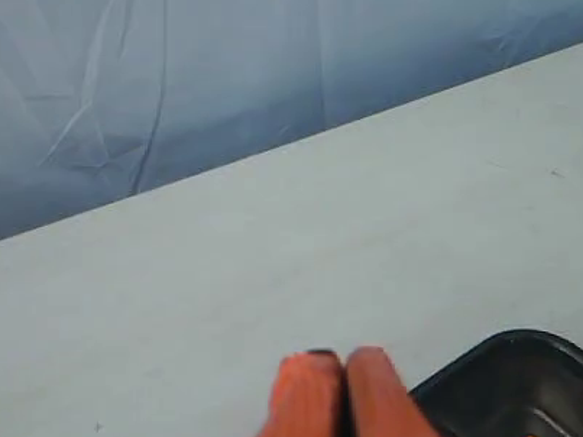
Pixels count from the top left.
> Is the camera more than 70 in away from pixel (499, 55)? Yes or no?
no
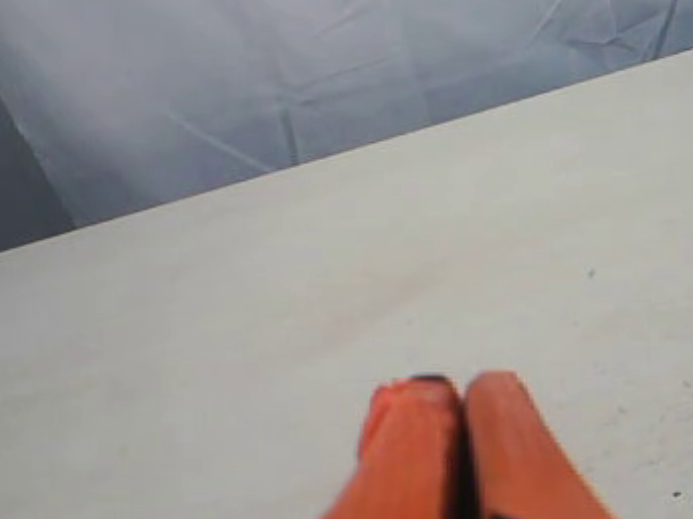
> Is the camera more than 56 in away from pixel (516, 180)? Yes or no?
no
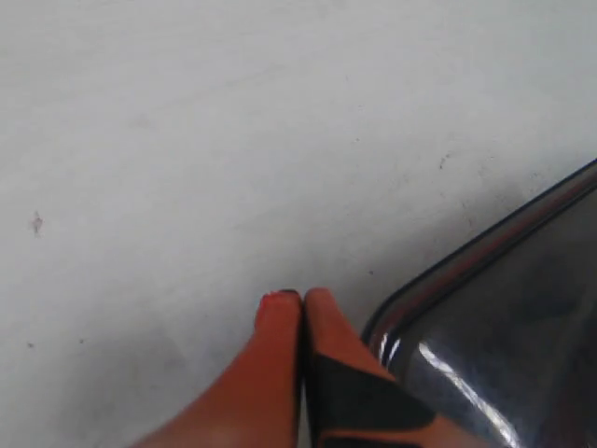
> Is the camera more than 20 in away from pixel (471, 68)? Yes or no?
no
